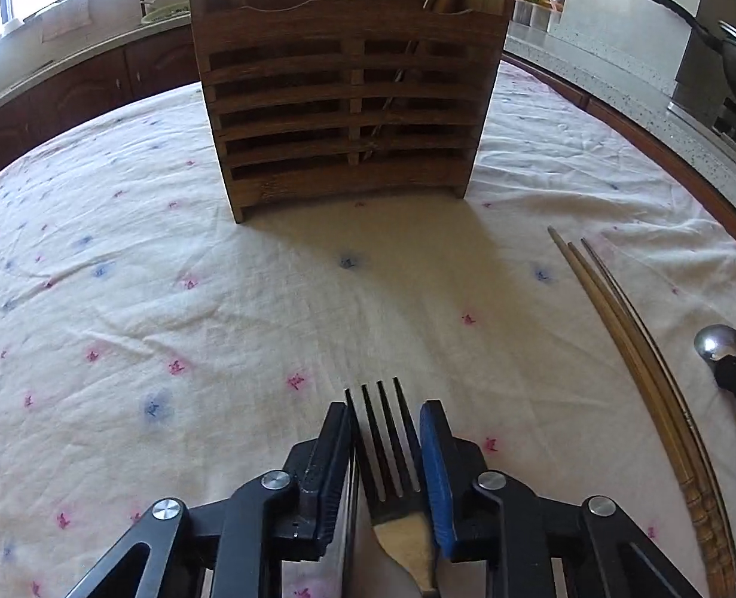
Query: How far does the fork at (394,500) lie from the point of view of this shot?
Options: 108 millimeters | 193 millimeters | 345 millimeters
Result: 108 millimeters
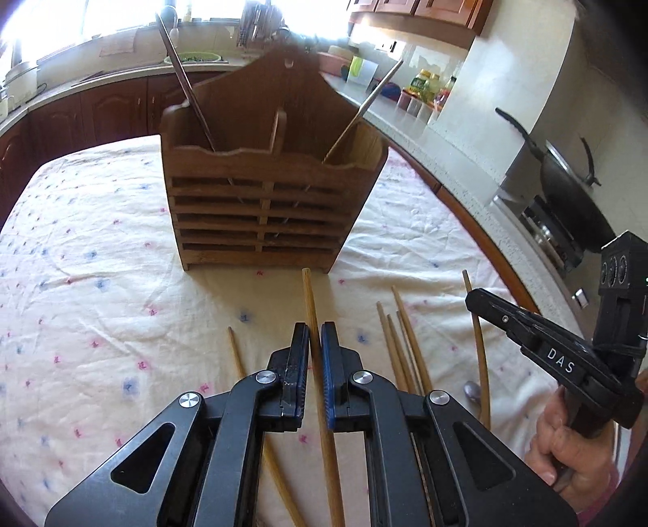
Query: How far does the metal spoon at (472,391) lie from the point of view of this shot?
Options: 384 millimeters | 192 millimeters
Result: 192 millimeters
